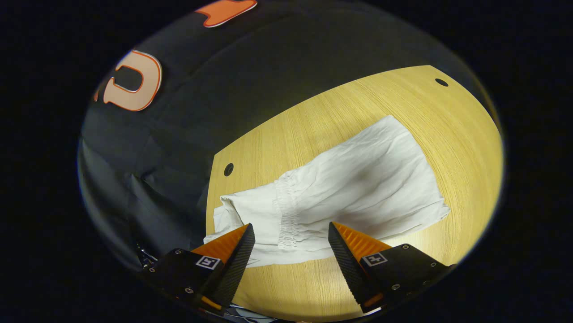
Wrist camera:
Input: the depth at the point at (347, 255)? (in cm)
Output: 8cm
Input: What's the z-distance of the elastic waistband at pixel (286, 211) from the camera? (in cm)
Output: 26cm
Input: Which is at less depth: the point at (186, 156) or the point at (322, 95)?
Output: The point at (322, 95)
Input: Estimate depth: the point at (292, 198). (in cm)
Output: 27cm
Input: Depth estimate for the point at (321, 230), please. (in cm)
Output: 21cm
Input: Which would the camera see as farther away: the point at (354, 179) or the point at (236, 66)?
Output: The point at (236, 66)
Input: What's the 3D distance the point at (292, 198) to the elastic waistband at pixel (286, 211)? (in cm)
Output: 3cm
